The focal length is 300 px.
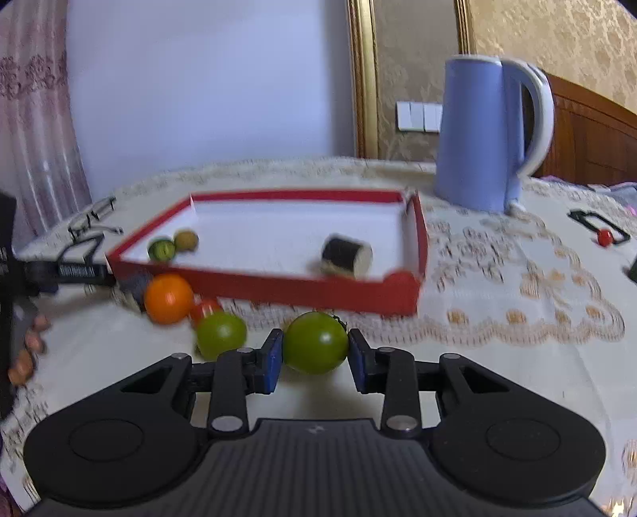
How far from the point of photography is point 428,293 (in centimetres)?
23.7

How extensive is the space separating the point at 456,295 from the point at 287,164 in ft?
1.752

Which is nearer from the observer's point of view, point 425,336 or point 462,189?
point 425,336

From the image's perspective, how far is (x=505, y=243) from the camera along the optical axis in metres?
0.295

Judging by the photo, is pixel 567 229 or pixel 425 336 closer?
pixel 425 336

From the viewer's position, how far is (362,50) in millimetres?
706

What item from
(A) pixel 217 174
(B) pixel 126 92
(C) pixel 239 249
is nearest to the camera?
(C) pixel 239 249

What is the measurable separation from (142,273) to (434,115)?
35.74 inches

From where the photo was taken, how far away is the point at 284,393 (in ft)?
0.542

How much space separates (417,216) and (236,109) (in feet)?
2.854

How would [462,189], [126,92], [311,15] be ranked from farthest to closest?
[126,92] > [311,15] > [462,189]

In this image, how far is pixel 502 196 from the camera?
0.359 m

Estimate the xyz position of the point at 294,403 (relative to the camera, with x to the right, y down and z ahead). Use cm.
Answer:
(-1.2, 7.9, 15.8)

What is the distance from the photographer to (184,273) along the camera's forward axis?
0.766 feet

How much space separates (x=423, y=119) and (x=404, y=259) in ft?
2.427

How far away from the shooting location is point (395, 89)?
0.773 metres

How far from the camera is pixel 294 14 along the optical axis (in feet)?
2.387

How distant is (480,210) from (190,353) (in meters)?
0.402

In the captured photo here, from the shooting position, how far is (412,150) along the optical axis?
2.849 feet

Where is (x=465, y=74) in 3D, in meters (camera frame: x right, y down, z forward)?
(0.206, -0.262, 0.309)

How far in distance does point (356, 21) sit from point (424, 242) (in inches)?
32.21

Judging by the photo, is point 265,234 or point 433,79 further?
point 433,79

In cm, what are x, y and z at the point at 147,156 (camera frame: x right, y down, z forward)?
(-66.8, -43.6, 99.6)
